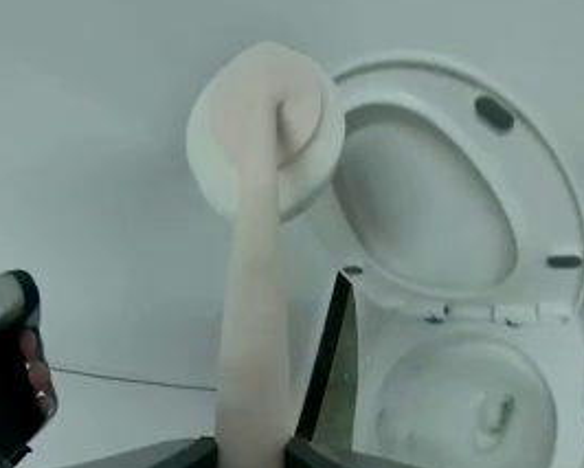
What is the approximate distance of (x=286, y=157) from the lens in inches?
7.11

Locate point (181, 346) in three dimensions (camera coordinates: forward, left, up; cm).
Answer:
(85.0, 30.6, -30.7)

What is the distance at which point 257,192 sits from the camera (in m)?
0.142

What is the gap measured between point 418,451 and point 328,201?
1.655 ft

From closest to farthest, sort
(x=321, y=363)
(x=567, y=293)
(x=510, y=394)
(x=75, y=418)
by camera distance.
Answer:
1. (x=567, y=293)
2. (x=510, y=394)
3. (x=75, y=418)
4. (x=321, y=363)

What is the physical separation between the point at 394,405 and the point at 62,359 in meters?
0.768

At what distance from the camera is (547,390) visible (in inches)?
15.34

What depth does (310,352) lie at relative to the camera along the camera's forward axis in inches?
46.47

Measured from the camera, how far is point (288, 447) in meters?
0.092

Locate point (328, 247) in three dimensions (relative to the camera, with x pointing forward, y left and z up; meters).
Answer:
(0.532, -0.058, -0.020)

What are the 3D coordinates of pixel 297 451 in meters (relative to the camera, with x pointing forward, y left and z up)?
(0.089, -0.003, -0.066)

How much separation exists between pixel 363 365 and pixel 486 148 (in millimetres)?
466

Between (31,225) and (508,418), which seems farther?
(31,225)

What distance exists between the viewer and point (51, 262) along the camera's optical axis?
27.13 inches

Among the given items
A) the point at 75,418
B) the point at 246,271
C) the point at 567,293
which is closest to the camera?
the point at 246,271

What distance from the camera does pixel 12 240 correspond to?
63.7 centimetres

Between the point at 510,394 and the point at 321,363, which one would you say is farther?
the point at 321,363

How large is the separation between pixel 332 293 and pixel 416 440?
2.422 ft

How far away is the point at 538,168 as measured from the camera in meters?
0.262

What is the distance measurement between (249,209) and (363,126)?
0.266 m

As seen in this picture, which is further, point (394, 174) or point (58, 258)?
point (58, 258)

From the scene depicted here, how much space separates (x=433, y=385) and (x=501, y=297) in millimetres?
274

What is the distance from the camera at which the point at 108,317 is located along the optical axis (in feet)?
2.464
